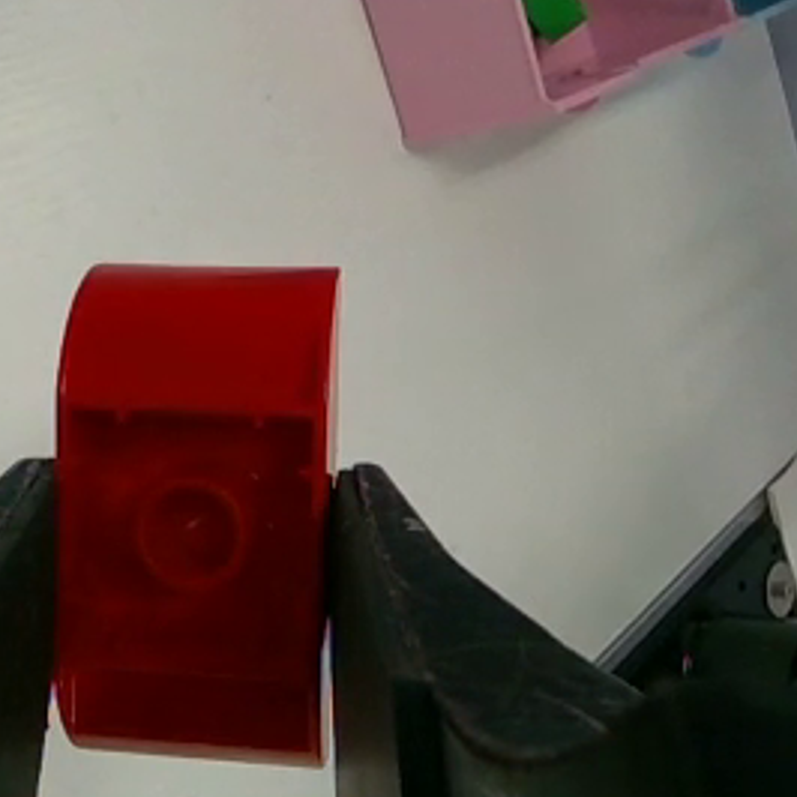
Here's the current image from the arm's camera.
The camera is separated from the small red plastic brick at [196, 370] by 13 centimeters.
The small red plastic brick at [196, 370] is roughly 3 centimeters across.
Based on the photo, the length of the small red plastic brick at [196, 370] is estimated at 6 centimeters.
